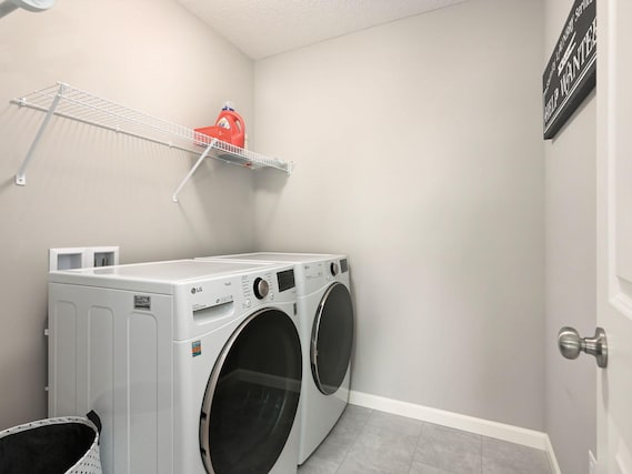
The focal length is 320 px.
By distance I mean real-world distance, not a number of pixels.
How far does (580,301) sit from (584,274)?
0.36ft

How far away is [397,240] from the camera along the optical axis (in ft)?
6.75

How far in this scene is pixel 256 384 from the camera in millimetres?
1156

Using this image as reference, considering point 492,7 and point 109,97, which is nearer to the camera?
point 109,97

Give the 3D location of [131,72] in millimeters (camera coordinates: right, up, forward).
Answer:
(-923, 821, 1540)

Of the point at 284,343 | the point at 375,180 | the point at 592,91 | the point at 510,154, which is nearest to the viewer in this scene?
the point at 592,91

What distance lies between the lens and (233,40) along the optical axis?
221 centimetres

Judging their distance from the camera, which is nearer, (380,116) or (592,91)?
(592,91)

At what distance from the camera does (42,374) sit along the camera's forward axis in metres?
1.20

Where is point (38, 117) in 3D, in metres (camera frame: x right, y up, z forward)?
(-1.09, 0.47, 1.19)

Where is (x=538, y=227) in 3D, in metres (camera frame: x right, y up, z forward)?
(1.18, 0.05, 1.74)

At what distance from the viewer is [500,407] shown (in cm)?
183

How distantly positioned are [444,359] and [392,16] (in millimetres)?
2146

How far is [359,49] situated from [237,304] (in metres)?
1.94

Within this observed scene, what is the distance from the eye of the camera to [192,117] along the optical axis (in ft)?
6.23

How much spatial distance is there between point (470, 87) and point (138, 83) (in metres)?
1.82

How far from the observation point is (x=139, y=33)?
1573 mm

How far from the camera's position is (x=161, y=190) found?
67.2 inches

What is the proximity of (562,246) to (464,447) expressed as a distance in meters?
1.18

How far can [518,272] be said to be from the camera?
1.79 m

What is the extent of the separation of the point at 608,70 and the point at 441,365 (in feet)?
5.79

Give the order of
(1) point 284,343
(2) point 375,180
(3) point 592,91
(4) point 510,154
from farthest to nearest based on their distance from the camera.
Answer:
(2) point 375,180 → (4) point 510,154 → (1) point 284,343 → (3) point 592,91

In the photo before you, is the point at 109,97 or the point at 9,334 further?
the point at 109,97
